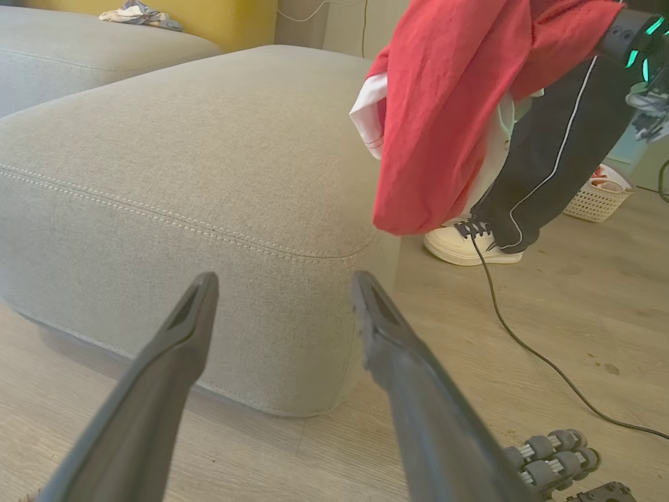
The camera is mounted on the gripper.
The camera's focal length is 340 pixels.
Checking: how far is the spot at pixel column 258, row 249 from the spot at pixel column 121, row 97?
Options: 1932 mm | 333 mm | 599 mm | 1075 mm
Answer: 333 mm
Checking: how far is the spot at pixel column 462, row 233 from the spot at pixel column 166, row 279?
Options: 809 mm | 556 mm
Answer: 809 mm
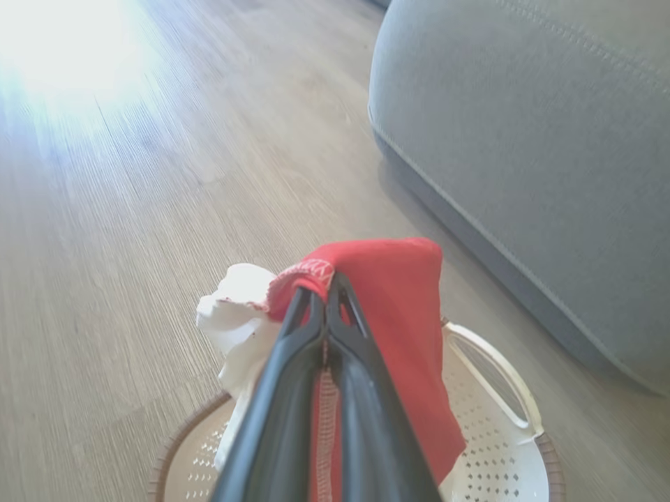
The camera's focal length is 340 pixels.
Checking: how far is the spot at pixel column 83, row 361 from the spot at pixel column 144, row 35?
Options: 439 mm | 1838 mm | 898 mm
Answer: 898 mm
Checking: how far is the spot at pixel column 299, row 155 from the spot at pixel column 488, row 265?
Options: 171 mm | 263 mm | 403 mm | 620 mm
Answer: 403 mm
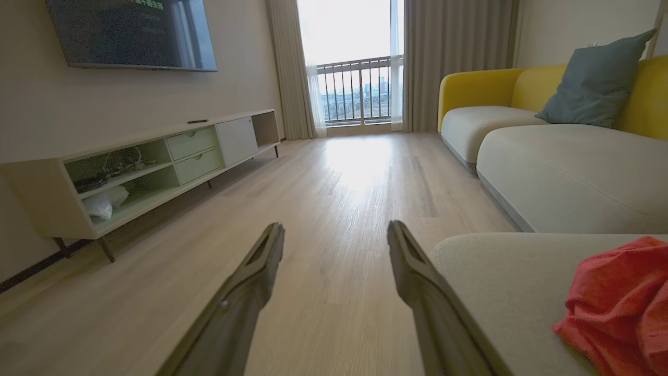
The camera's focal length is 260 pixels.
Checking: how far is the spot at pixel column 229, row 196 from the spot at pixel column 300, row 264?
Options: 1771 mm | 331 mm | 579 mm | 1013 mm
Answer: 1013 mm
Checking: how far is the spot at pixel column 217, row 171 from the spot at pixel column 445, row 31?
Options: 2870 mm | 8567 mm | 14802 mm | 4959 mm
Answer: 2870 mm
